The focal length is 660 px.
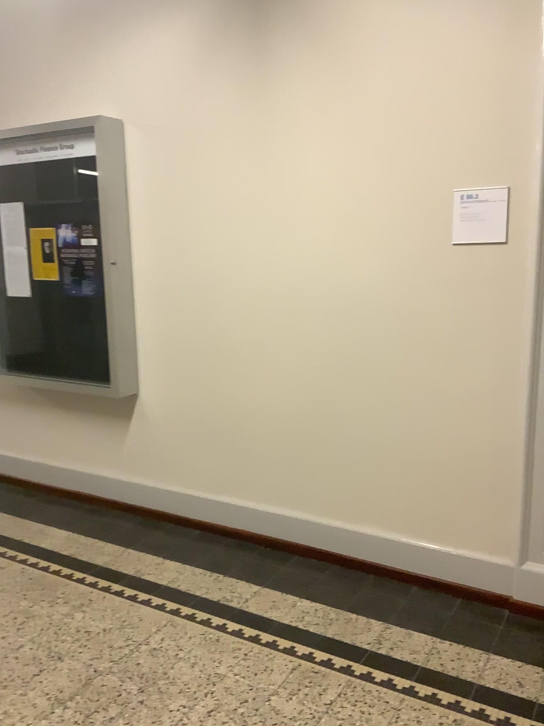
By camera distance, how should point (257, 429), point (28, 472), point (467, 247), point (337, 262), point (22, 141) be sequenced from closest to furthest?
1. point (467, 247)
2. point (337, 262)
3. point (257, 429)
4. point (22, 141)
5. point (28, 472)

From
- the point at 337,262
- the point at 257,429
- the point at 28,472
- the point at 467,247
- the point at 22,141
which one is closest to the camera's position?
the point at 467,247

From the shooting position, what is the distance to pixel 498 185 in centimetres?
259

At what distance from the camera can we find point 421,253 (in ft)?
9.18

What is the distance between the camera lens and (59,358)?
394 cm

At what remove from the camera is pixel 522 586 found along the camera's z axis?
276cm

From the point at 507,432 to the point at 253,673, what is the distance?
137 centimetres

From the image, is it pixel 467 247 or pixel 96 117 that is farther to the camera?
pixel 96 117

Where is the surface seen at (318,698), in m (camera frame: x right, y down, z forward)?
(0.16, 1.15, 2.26)

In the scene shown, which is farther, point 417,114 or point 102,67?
point 102,67

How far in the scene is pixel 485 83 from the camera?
255 centimetres

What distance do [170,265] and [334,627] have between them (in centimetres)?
195

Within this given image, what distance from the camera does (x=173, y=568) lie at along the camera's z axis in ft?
10.4

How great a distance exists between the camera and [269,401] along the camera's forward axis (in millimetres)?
3310

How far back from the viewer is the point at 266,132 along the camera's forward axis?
3.08m

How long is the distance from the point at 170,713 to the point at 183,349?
1835 millimetres

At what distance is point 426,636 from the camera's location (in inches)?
102

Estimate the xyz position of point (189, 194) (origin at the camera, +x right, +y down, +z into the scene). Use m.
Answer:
(-0.42, -0.86, 3.36)

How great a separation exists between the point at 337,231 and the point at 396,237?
280 millimetres

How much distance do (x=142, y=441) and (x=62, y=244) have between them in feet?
4.04

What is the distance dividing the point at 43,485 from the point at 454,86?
3367 millimetres

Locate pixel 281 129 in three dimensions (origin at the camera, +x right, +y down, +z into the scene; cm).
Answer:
(5, -108, 304)
